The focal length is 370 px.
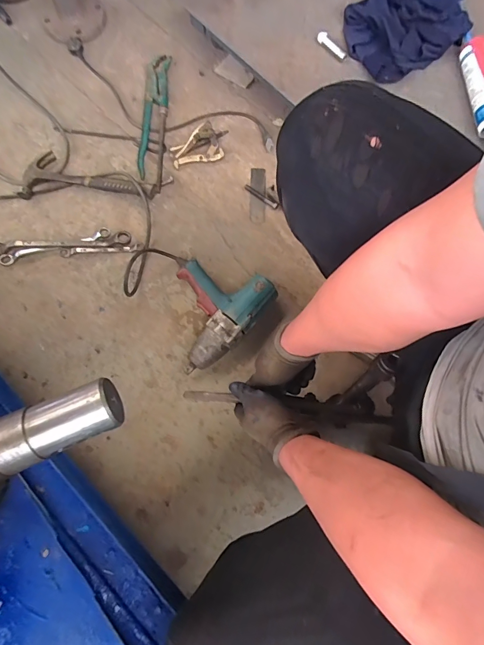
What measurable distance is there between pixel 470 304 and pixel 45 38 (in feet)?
4.190

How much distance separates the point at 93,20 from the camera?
1003mm

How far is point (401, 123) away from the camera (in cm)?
35.9

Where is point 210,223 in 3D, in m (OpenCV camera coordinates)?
(-0.074, -0.235, 0.880)

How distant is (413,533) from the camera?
0.973 feet

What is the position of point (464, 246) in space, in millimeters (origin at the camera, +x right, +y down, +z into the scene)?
(149, -51, 246)

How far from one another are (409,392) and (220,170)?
70.8cm

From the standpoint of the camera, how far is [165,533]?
70.6 centimetres

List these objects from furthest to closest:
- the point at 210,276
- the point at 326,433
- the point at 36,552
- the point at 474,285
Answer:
the point at 210,276
the point at 326,433
the point at 36,552
the point at 474,285

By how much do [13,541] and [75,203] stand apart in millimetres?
708

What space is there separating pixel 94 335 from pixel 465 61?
1022 millimetres

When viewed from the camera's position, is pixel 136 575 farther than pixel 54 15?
No

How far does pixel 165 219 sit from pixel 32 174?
0.327 metres

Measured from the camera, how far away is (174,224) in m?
0.891

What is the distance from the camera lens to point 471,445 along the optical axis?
32.4 cm

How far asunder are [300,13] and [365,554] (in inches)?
44.07

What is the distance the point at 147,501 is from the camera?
72.0 centimetres

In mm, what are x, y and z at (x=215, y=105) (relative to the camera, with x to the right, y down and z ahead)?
(-70, -568, 966)

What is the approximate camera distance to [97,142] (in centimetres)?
93.4

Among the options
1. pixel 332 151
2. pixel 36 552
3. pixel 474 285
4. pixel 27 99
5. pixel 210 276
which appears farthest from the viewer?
pixel 27 99

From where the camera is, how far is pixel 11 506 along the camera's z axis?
0.507 meters

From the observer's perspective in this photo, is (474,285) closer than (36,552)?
Yes

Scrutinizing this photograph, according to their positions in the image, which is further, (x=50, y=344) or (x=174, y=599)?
(x=50, y=344)
